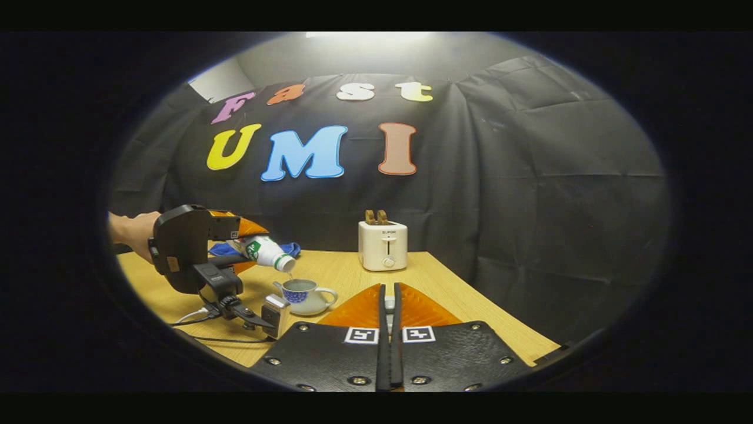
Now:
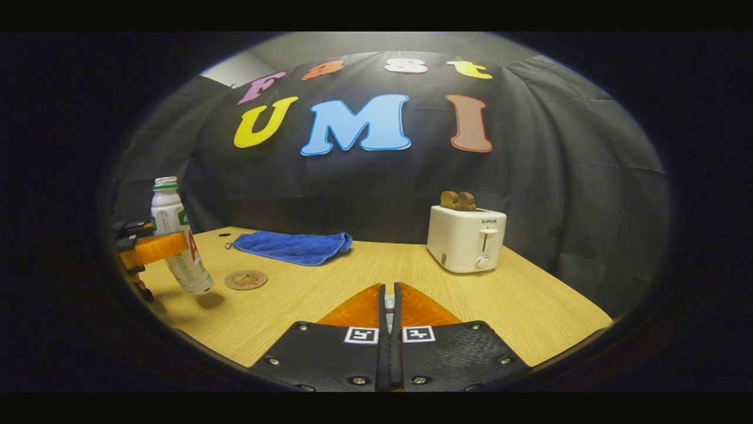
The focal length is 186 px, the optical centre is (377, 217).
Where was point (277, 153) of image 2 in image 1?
[243, 177]
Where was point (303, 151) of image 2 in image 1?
[263, 176]
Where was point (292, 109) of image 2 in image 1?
[255, 137]
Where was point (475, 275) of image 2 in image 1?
[386, 272]
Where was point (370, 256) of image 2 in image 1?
[311, 260]
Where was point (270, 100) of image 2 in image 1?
[238, 125]
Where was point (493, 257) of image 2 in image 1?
[399, 259]
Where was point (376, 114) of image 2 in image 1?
[320, 146]
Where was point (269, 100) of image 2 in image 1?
[237, 125]
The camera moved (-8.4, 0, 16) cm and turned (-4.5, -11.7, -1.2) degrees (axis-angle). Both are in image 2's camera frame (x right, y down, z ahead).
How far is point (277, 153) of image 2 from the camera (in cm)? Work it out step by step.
Match in image 1: (243, 177)
Lens distortion: too large to triangulate
Depth ≈ 58.7 cm
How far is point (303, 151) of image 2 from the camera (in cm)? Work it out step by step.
Match in image 1: (263, 176)
Lens distortion: too large to triangulate
Depth ≈ 57.1 cm
